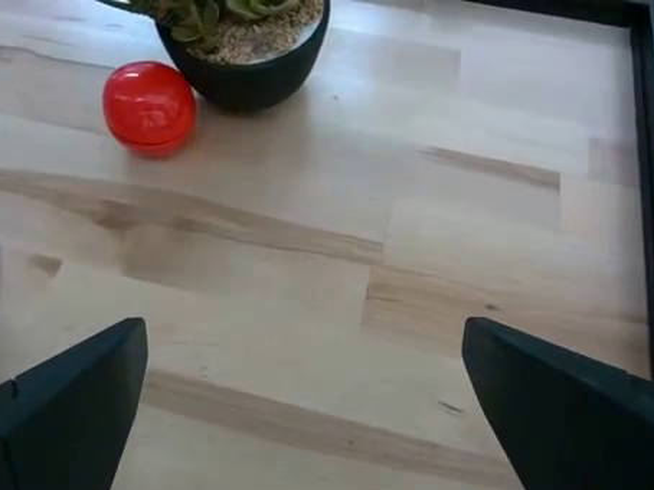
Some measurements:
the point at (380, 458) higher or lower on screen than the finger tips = lower
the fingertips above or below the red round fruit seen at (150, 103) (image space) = below
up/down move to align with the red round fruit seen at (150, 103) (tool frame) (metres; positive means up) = 0.045
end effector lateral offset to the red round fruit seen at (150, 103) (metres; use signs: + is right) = -0.082
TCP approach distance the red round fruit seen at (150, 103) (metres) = 0.185
